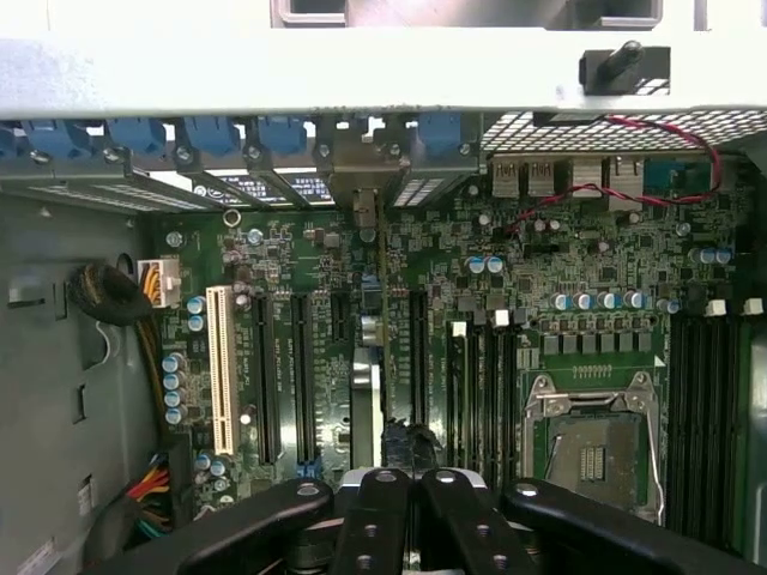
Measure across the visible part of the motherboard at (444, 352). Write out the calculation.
True span ≈ 30.5 cm
Edge pixels: (164, 357), (737, 348)
Apparent span = √((737 − 164)² + (357 − 348)²) = 573 px
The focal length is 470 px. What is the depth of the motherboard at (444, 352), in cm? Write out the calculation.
Distance = focal length × true span / apparent span = 470 × 30.5 / 573 = 25.0 cm
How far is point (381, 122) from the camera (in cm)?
13.4
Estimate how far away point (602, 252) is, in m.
0.242
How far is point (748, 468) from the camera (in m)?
0.262
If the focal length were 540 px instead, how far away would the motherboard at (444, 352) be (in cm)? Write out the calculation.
Distance = focal length × true span / apparent span = 540 × 30.5 / 573 = 28.7 cm
